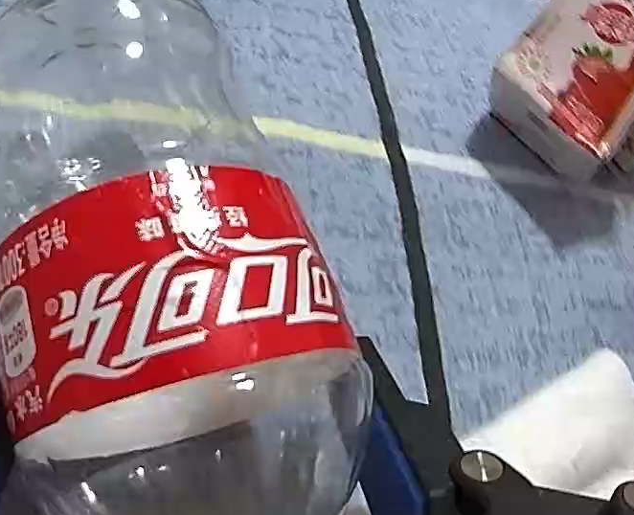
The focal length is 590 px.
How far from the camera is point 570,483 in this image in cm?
12.8

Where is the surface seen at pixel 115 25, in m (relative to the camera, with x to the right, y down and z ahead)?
(-0.036, -0.043, 0.098)

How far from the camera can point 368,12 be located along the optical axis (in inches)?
9.06

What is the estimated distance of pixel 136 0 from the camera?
103 millimetres

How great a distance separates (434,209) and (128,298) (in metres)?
0.12

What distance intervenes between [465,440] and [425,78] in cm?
13.8

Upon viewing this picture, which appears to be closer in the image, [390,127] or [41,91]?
[41,91]

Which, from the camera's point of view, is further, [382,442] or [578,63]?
[578,63]

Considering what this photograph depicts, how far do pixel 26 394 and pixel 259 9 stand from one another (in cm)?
17.6

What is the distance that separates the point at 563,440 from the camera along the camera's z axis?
0.13 m

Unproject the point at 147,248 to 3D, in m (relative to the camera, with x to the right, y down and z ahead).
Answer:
(-0.023, -0.001, 0.077)

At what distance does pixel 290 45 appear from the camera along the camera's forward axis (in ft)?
0.66

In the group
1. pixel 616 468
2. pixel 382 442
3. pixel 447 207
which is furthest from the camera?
pixel 447 207

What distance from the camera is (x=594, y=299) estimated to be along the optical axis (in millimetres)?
188

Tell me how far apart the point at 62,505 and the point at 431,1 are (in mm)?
254

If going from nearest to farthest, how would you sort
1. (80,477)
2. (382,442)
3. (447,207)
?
(80,477)
(382,442)
(447,207)

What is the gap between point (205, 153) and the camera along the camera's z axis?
3.66 inches

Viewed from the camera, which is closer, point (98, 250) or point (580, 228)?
point (98, 250)

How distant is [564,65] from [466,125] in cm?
4.4

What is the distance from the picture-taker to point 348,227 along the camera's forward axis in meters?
0.17

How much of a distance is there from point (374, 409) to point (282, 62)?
0.14 meters

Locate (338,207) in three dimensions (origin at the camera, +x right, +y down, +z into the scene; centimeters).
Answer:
(0.6, -1.4, 16.9)

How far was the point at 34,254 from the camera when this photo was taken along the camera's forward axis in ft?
0.26
